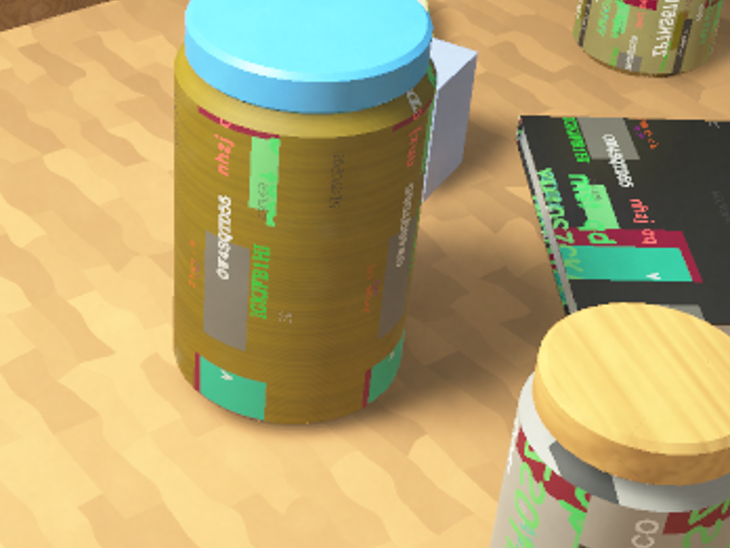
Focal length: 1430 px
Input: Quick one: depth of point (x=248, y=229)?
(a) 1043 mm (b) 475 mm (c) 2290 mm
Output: (b) 475 mm
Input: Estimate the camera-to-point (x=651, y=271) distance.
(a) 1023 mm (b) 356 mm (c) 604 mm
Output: (c) 604 mm
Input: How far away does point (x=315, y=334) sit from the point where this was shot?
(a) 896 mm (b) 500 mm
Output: (b) 500 mm
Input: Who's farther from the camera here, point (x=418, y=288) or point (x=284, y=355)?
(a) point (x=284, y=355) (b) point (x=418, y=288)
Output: (b) point (x=418, y=288)
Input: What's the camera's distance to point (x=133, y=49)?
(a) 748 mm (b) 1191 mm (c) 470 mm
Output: (a) 748 mm
